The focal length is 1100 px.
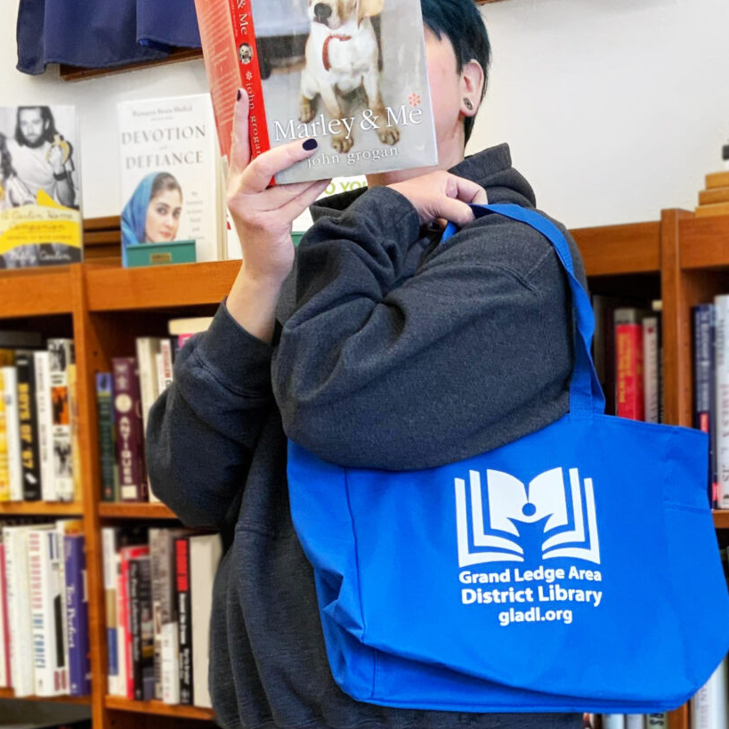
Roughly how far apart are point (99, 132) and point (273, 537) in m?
1.39

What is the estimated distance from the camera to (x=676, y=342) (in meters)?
1.22

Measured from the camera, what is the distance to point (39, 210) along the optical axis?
1.70m

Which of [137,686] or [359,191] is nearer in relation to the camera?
[359,191]

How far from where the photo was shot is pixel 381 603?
83cm

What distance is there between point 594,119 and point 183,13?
2.45ft

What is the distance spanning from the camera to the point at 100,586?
160 cm

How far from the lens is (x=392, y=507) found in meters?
0.86

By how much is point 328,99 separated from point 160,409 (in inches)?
13.7

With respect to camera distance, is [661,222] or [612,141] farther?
[612,141]

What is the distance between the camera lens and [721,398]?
3.99 feet

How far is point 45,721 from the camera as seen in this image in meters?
2.15

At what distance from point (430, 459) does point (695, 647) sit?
0.30 meters

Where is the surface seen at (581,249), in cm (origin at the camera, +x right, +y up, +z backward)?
(25, 13, -128)

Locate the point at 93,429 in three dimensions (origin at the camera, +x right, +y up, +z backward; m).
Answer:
(-0.39, -0.09, -1.61)

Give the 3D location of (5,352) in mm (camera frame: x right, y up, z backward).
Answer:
(-561, 18, -1732)

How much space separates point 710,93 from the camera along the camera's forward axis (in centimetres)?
154

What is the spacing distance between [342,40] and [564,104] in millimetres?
897

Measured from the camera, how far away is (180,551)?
5.10 feet

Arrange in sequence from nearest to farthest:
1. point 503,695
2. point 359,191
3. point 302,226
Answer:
point 503,695
point 359,191
point 302,226

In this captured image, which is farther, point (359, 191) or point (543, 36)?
point (543, 36)

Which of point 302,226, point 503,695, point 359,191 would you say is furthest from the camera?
point 302,226

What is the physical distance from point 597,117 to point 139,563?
3.09ft
